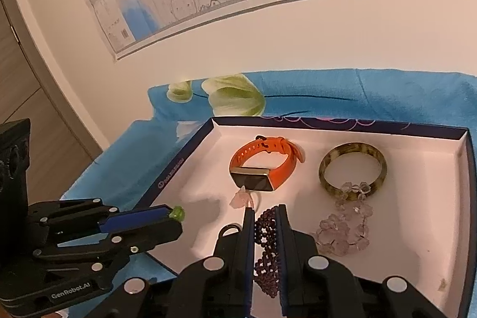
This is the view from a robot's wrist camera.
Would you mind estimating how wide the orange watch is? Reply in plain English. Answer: Around 2.6in across.
